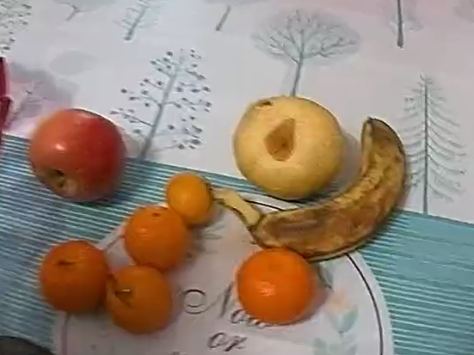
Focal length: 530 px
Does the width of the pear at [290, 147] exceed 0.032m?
Yes

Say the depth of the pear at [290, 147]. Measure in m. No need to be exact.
0.33m

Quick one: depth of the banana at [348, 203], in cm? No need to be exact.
33cm

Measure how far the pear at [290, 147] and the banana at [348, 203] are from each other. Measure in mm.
51mm

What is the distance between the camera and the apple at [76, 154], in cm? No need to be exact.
31cm

